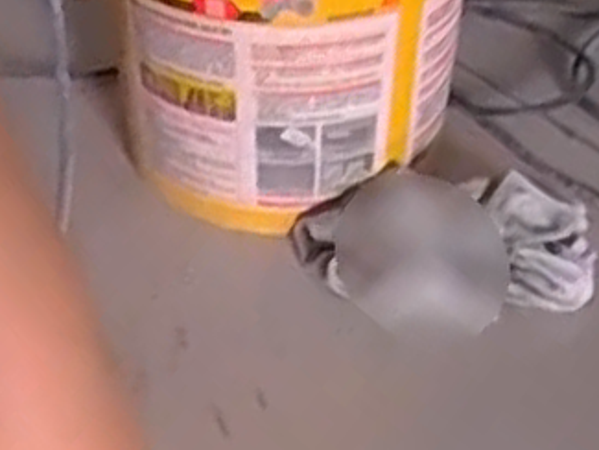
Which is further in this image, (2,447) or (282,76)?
(282,76)

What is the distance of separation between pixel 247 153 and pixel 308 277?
84mm

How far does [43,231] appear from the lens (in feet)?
1.047

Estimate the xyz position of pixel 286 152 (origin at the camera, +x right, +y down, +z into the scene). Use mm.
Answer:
(-8, -42, 736)

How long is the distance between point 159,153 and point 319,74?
0.421 feet

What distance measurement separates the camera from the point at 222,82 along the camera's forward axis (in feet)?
2.327

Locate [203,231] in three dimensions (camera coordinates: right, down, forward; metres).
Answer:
(-0.061, 0.004, 0.804)

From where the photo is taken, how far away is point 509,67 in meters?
0.927

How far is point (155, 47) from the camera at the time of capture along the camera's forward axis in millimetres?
716

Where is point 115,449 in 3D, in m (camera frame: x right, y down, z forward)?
(-0.049, 0.060, 0.341)

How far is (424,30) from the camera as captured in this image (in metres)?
0.718

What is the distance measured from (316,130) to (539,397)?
189mm

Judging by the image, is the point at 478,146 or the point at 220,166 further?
the point at 478,146

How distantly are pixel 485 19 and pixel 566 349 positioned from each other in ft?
1.083

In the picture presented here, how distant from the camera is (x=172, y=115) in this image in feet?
2.448

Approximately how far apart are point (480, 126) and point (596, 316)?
7.27 inches

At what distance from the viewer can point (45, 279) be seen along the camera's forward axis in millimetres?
318

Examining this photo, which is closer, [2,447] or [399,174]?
[2,447]

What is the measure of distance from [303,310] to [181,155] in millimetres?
118

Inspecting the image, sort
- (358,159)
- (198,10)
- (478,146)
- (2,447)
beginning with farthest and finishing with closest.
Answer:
1. (478,146)
2. (358,159)
3. (198,10)
4. (2,447)

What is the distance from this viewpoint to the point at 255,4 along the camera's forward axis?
0.674 m

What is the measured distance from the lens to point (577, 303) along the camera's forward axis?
726 mm

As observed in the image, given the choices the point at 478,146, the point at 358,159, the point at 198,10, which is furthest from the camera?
the point at 478,146
